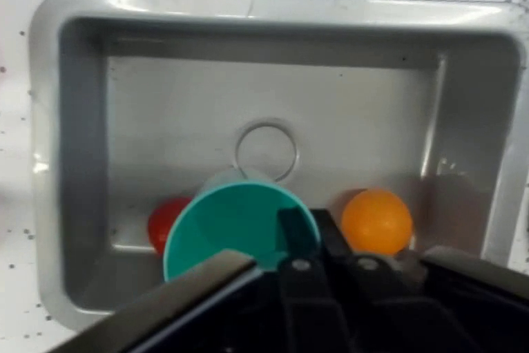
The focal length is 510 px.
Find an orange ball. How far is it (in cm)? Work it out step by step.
Pixel: (378, 222)
Endpoints: (342, 217), (411, 225)
Apparent span = √((411 - 342)² + (225 - 217)²) = 69 px
True span ≈ 4.0 cm
Depth = focal length · true span / apparent span = 510 · 4.0 / 69 = 29.6 cm
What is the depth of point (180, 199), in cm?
32.7
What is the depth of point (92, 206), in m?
0.314
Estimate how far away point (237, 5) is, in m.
0.242
